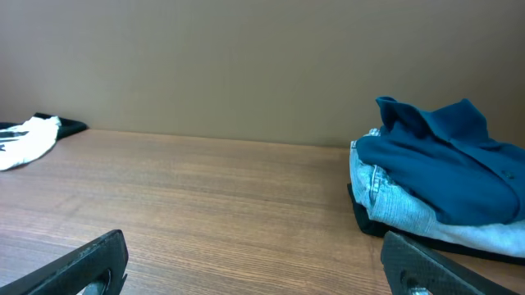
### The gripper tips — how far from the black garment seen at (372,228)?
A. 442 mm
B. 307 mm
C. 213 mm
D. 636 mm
B.

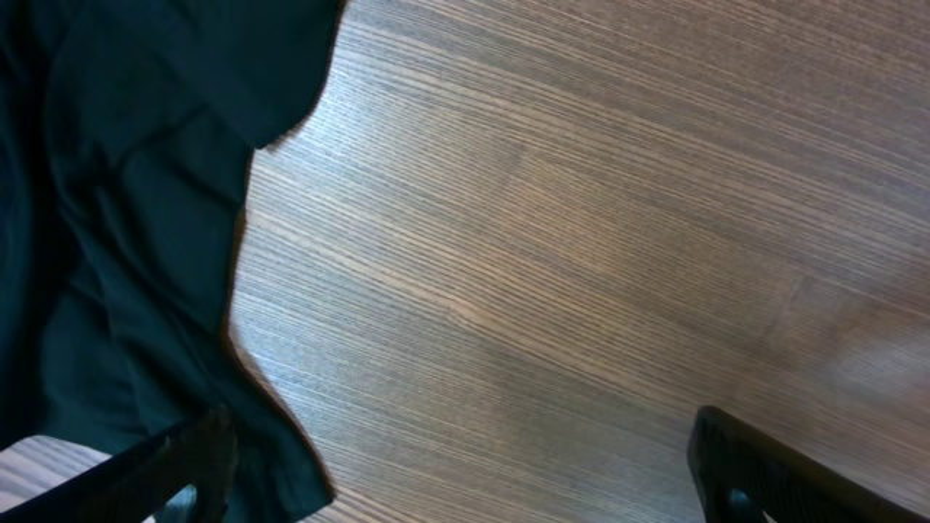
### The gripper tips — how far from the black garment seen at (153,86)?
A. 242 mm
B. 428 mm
A.

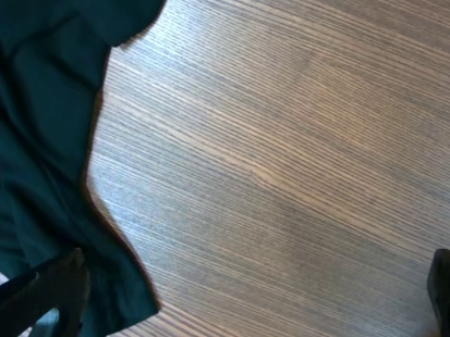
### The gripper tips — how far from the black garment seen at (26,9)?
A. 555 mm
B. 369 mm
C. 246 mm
C.

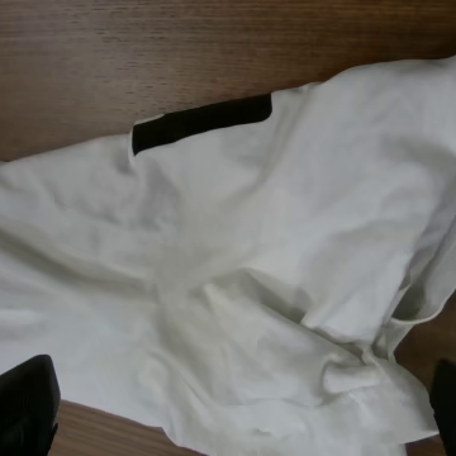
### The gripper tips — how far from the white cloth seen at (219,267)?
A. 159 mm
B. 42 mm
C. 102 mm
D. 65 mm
A.

